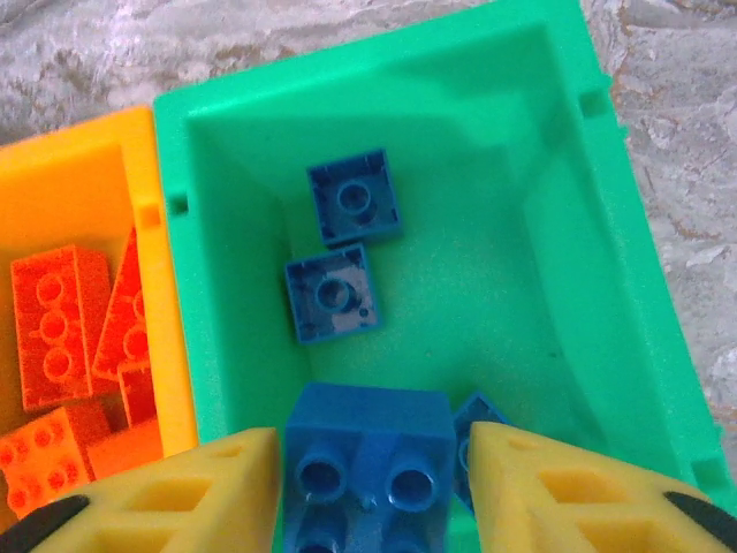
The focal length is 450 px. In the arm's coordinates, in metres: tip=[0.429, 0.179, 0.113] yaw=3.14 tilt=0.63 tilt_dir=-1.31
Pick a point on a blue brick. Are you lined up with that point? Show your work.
Blue brick: pixel (369, 455)
Going straight down, the gripper lands at: (375, 447)
Gap right in the image ≈ 0.000 m
Gap up in the image ≈ -0.001 m
Image right, in the arm's axes = (cos(yaw), sin(yaw)) = (cos(3.14), sin(3.14)) = (-1.000, 0.002)
Image up, in the arm's axes = (-sin(yaw), cos(yaw)) = (-0.002, -1.000)
Move = gap right * image right + gap up * image up = 0.000 * (-1.000, 0.002) + (-0.001) * (-0.002, -1.000) = (0.000, 0.001) m
Target = tip + move = (0.429, 0.179) + (0.000, 0.001) = (0.429, 0.180) m
Length of the move = sqrt(0.000^2 + 0.001^2) = 0.001 m
Lined up (within 0.02 m)? 0.001 < 0.02, so yes
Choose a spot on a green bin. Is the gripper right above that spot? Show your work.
Green bin: pixel (576, 265)
Going straight down, the gripper lands at: (375, 447)
Gap right in the image ≈ 0.054 m
Gap up in the image ≈ 0.043 m
Image right, in the arm's axes = (cos(yaw), sin(yaw)) = (cos(3.14), sin(3.14)) = (-1.000, 0.002)
Image up, in the arm's axes = (-sin(yaw), cos(yaw)) = (-0.002, -1.000)
Move = gap right * image right + gap up * image up = 0.054 * (-1.000, 0.002) + 0.043 * (-0.002, -1.000) = (-0.054, -0.043) m
Target = tip + move = (0.429, 0.179) + (-0.054, -0.043) = (0.375, 0.136) m
Length of the move = sqrt((-0.054)^2 + (-0.043)^2) = 0.069 m
Lined up (within 0.02 m)? 0.069 >= 0.02, so no
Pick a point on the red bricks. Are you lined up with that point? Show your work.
Red bricks: pixel (52, 324)
Going straight down, the gripper lands at: (375, 447)
Gap right in the image ≈ -0.150 m
Gap up in the image ≈ 0.033 m
Image right, in the arm's axes = (cos(yaw), sin(yaw)) = (cos(3.14), sin(3.14)) = (-1.000, 0.002)
Image up, in the arm's axes = (-sin(yaw), cos(yaw)) = (-0.002, -1.000)
Move = gap right * image right + gap up * image up = -0.150 * (-1.000, 0.002) + 0.033 * (-0.002, -1.000) = (0.150, -0.033) m
Target = tip + move = (0.429, 0.179) + (0.150, -0.033) = (0.579, 0.146) m
Length of the move = sqrt(0.150^2 + (-0.033)^2) = 0.154 m
Lined up (within 0.02 m)? 0.154 >= 0.02, so no
